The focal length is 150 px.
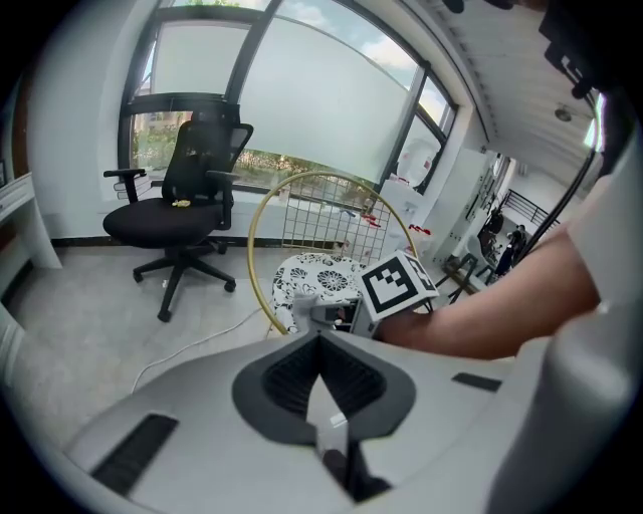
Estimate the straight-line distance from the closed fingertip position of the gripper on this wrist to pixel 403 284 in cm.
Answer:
9.5

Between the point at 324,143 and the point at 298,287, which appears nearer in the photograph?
the point at 298,287

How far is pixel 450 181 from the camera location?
158.8 centimetres

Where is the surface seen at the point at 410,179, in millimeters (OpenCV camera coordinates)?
(761, -642, 1070)

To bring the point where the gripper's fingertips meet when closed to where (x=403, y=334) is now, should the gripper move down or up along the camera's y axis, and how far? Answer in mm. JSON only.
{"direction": "down", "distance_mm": 35}

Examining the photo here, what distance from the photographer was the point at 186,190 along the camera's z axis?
71.4 cm

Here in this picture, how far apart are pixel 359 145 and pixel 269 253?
139.7 centimetres

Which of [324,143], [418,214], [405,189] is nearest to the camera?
[405,189]

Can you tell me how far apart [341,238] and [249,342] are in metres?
1.176

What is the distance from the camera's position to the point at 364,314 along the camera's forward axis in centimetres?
17.1

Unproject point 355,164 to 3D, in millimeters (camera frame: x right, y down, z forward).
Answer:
(390, -989, 1457)

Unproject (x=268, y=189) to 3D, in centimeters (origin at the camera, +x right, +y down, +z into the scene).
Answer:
(-44.1, -59.4, 124.3)

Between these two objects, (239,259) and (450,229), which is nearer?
(239,259)

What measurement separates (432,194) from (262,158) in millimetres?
2281

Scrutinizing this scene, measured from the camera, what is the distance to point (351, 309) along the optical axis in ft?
0.642

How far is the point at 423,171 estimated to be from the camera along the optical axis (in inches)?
39.40

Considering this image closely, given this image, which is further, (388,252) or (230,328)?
(388,252)

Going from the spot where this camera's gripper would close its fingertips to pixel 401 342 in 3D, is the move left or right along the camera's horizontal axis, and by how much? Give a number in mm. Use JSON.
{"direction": "right", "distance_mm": 86}

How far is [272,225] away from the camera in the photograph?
3.836 ft

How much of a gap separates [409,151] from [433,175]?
1311mm

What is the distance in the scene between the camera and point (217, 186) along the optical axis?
0.785m

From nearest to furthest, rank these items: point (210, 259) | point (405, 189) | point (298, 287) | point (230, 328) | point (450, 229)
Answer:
point (298, 287) < point (230, 328) < point (210, 259) < point (405, 189) < point (450, 229)

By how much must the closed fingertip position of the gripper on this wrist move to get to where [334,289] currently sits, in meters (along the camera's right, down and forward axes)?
(0.038, 0.046, 0.333)

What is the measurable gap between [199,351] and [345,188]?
184.2cm

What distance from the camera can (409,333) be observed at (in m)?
0.144

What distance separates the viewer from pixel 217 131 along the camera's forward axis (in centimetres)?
68.9

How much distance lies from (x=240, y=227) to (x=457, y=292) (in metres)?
1.957
